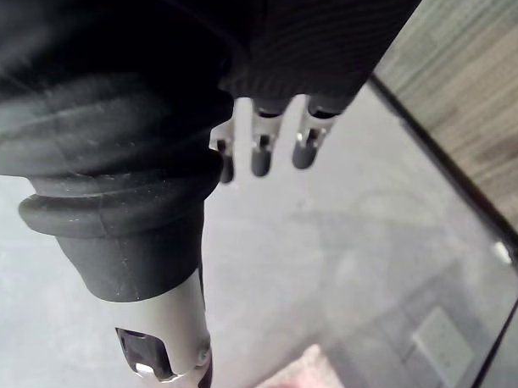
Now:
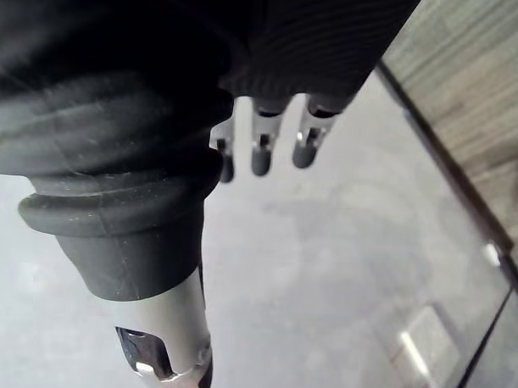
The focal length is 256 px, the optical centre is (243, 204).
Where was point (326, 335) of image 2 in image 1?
[337, 338]
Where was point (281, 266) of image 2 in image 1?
[290, 275]
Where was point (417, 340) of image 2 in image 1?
[428, 340]
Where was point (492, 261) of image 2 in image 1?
[503, 259]
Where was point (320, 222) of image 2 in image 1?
[325, 232]
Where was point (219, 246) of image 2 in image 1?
[232, 259]
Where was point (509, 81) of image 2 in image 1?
[499, 85]
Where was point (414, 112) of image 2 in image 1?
[411, 120]
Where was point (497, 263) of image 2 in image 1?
[508, 261]
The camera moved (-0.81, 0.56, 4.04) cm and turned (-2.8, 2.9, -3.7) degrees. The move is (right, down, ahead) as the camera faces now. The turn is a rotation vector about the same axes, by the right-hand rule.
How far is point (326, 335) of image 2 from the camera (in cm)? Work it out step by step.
In image 1: (337, 338)
Lens distortion: small
Without the rotation = (337, 338) rotated by (2.8, -2.9, 3.7) degrees = (312, 326)
Shift in x = 312 − 326 = -14 px
Pixels from centre = 312 − 243 = 69 px
Depth = (focal length × move right − pixels from centre × move ahead) ÷ shift = (256 × (-0.81) − 69 × 4.04) ÷ (-14) = (-207.36 − 278.76) ÷ (-14) = -486.12 ÷ (-14) = 34.7 cm
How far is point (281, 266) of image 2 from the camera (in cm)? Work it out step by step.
In image 1: (290, 275)
Lens distortion: small
Without the rotation = (290, 275) rotated by (2.8, -2.9, 3.7) degrees = (272, 264)
Shift in x = 272 − 281 = -9 px, too small to triangulate
Estimated depth ≈ 35.6 cm
